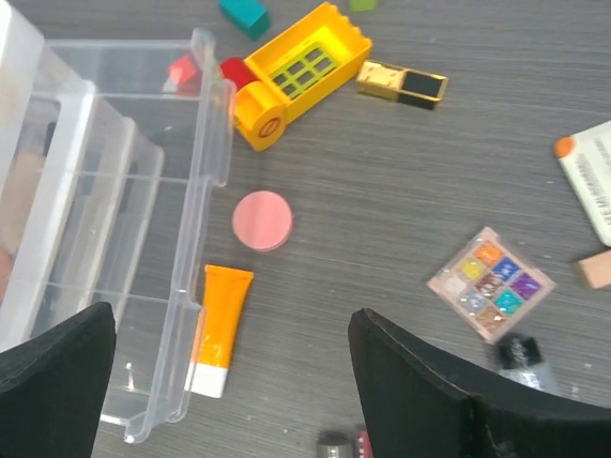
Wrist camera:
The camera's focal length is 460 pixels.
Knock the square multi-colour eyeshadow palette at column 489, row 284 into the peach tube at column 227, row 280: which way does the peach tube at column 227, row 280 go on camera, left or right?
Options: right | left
left
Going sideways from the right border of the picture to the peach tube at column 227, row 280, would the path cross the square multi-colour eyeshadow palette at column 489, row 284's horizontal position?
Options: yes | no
yes
